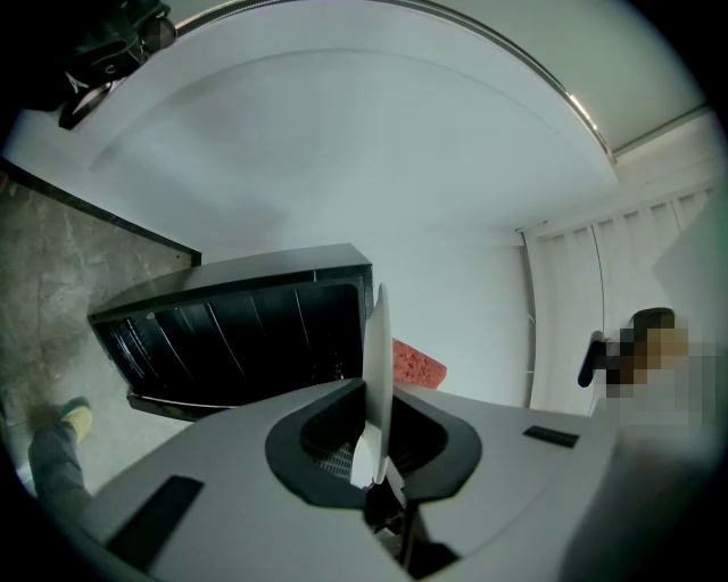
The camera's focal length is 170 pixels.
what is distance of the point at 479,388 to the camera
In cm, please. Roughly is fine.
113 centimeters
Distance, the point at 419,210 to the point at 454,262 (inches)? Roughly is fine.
20 inches
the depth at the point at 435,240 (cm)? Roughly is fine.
113 centimeters
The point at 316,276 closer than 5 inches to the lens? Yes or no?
No
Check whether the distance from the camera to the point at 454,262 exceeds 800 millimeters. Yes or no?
Yes
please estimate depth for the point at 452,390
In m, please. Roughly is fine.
1.09 meters
